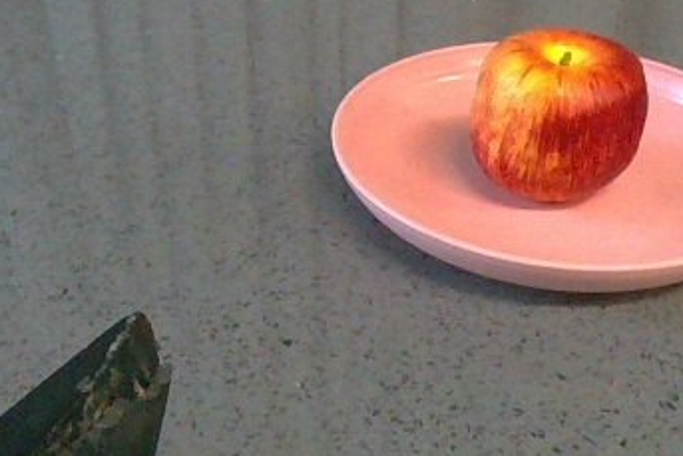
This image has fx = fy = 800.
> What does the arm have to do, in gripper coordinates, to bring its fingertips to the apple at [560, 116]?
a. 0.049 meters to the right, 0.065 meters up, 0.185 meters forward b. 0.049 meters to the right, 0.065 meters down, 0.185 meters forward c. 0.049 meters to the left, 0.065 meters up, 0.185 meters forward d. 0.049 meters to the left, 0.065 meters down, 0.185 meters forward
b.
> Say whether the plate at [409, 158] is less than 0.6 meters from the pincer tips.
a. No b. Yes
b.
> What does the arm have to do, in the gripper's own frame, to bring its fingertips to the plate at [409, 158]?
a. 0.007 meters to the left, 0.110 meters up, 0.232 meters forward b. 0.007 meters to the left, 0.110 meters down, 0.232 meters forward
b.
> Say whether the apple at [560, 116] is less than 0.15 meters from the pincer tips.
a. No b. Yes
a.
